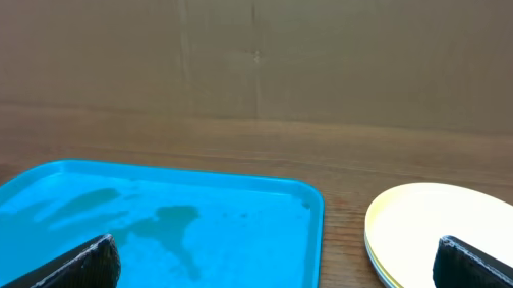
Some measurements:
1. For the next grasp on the tray seen at (218,233), shift left or shift right?
left
2. How far must you still advance to be level with the tray seen at (218,233)?
20.9 cm
